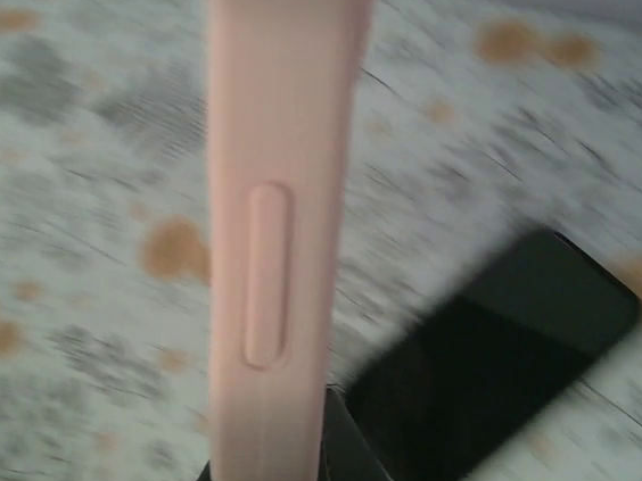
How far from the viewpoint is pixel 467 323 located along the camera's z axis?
0.890ft

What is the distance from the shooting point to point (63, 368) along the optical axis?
1.040 ft

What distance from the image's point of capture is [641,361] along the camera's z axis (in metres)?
0.251

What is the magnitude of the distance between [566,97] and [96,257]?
0.332 meters

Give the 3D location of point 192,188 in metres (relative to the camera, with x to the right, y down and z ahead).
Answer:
(-0.093, -0.038, 0.348)

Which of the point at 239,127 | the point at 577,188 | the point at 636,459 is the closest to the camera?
the point at 239,127

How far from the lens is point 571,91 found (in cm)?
31.2

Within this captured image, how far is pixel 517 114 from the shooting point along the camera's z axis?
0.315 m

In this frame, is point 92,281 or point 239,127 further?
point 92,281

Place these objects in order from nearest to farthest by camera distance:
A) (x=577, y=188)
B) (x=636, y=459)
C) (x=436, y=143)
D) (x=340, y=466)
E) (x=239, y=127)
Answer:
(x=239, y=127)
(x=340, y=466)
(x=636, y=459)
(x=577, y=188)
(x=436, y=143)

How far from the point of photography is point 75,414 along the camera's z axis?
0.303 m

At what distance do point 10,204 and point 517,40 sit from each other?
0.403m

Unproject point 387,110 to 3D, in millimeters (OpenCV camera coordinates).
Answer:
(44, -88, 337)

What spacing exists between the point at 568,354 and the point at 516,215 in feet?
0.266

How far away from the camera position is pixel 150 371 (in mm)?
303

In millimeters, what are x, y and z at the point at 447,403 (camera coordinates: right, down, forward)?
(65, 85, 259)

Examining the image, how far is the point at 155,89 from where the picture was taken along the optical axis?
1.293ft

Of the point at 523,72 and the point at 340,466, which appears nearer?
the point at 340,466

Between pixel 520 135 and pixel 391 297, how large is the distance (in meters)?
0.128

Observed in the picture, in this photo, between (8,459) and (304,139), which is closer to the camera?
(304,139)

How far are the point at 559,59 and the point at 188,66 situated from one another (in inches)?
10.69

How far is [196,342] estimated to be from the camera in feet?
0.998

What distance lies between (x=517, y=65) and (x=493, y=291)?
156 mm
